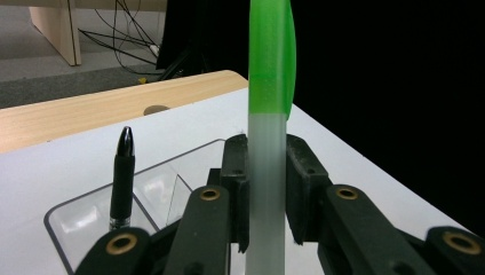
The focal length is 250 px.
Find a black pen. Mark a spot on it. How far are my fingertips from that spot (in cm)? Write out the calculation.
Where the fingertips would meet: pixel (263, 154), depth ≈ 11.4 cm
Black pen: pixel (121, 177), depth ≈ 14.0 cm
Ahead = object depth − fingertip depth = 14.0 − 11.4 = 2.6 cm
Right of the fingertips ≈ -7.8 cm
Down from the fingertips ≈ 1.5 cm
Total distance = √(ahead² + right² + down²) = √(2.6² + (-7.8)² + 1.5²) = 8.4 cm
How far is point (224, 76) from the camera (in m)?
0.555
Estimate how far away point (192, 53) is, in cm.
130.8
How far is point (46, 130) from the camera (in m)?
0.309
